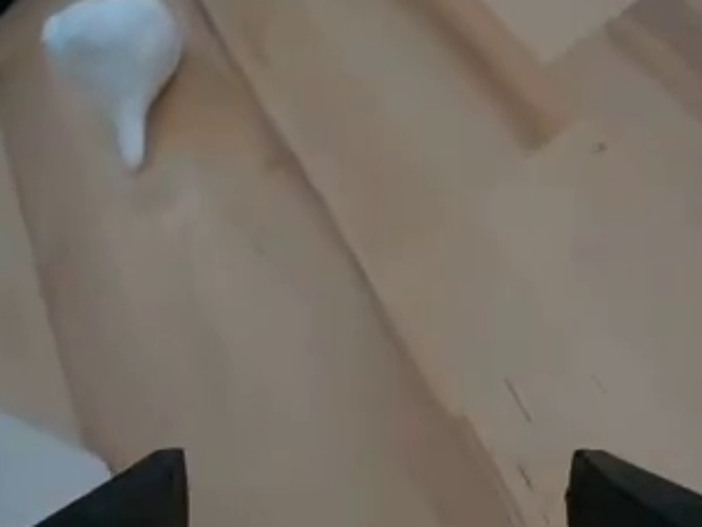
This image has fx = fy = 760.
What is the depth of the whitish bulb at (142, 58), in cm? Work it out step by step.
Real span ≈ 5.2 cm
Opposite edges: (90, 95), (180, 32)
Apparent span = √((180 - 90)² + (95 - 32)²) = 110 px
Depth = focal length × real span / apparent span = 760 × 5.2 / 110 = 35.9 cm
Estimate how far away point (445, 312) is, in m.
0.26
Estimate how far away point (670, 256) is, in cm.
22.4
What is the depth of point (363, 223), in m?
0.28
